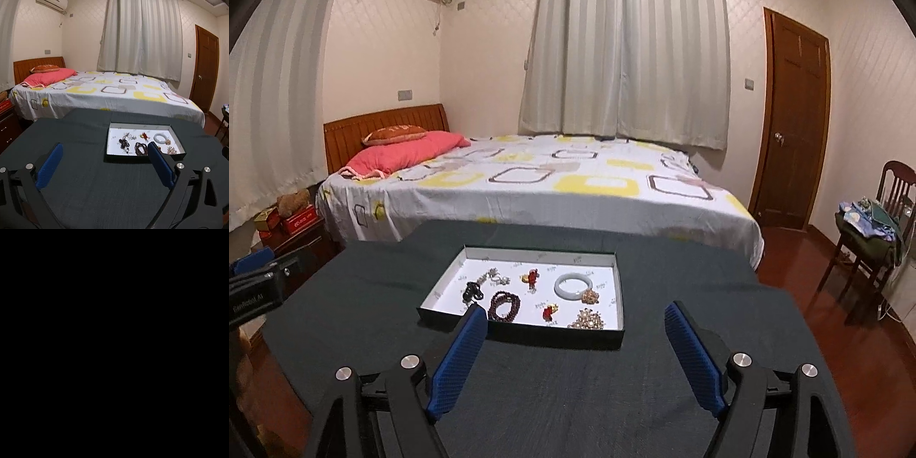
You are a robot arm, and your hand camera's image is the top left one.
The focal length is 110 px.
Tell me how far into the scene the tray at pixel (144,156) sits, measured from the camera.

About 34.6 centimeters

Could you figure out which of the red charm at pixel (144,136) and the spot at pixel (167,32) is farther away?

The spot at pixel (167,32)

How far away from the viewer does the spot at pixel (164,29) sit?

About 141.0 centimeters

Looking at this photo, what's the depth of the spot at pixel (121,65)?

About 187.1 centimeters

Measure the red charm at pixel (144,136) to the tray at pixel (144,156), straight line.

About 15.6 centimeters

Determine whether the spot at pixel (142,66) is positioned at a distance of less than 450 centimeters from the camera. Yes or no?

Yes

